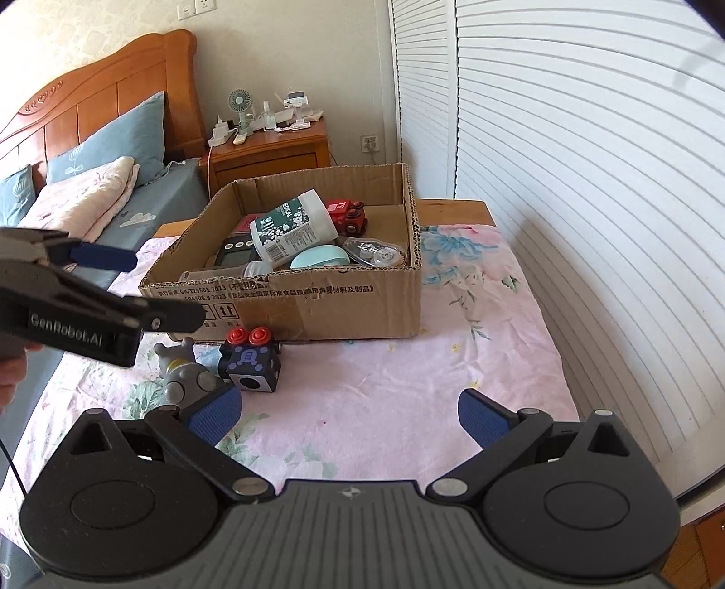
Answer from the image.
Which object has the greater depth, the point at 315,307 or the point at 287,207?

point at 287,207

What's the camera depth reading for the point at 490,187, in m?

0.606

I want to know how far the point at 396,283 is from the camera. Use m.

0.247

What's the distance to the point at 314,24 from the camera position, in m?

1.044

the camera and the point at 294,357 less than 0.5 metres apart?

yep

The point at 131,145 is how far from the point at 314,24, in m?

0.896

